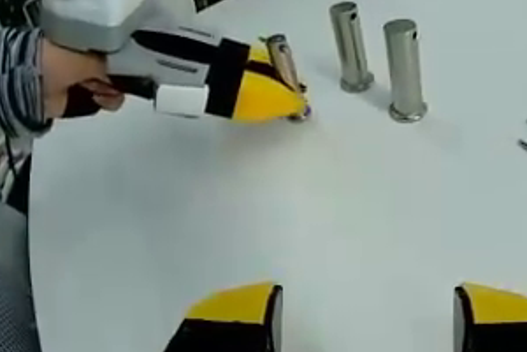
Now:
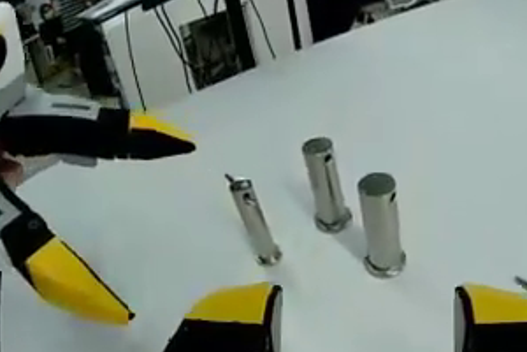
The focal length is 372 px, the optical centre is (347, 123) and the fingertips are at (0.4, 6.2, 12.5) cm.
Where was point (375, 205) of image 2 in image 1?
[398, 43]
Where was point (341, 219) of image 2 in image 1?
[364, 81]
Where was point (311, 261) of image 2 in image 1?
[338, 113]
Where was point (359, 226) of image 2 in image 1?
[382, 80]
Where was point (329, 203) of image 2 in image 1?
[354, 63]
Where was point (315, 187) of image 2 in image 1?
[341, 49]
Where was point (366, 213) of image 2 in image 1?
[391, 56]
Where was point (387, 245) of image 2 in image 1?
[409, 89]
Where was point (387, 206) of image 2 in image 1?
[409, 44]
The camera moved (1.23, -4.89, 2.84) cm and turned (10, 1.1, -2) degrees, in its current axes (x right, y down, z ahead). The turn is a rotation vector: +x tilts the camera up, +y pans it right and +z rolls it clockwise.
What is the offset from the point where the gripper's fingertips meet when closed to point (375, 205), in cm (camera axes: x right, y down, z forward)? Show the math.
Same point in image 1: (398, 43)
Lens distortion: small
With the camera's turn undone = (398, 43) rotated by (-10, -1.1, 2) degrees = (391, 111)
Shift in y = 111 - 205 = -94 px
Pixels from centre = 111 - 123 = -12 px
Depth = (focal length · move down - pixels from centre · move ahead) / shift = (372 · (-4.89) - (-12) · 2.84) / (-94) = (-1819.08 - (-34.08)) / (-94) = -1785 / (-94) = 19.0 cm
Right of the camera = (x - centre x) · depth / focal length = (375 - 347) · 19.0 / 372 = 1.4 cm
Down from the camera = (y - centre y) · depth / focal length = (205 - 123) · 19.0 / 372 = 4.2 cm
Offset = (right, down, depth) - fingertips = (1.4, 4.2, 19.0) - (0.4, 6.2, 12.5) = (1.0, -2.0, 6.5) cm
Between the fingers? no
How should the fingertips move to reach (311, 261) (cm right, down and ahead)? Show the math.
Same point in image 1: (338, 113)
Lens distortion: too large to triangulate
Estimated depth ≈ 22.5 cm
Right of the camera ≈ -2.3 cm
Down from the camera ≈ 8.7 cm
Offset = (right, down, depth) - fingertips = (-2.3, 8.7, 22.5) - (0.4, 6.2, 12.5) = (-2.7, 2.5, 10.0) cm
Between the fingers? no
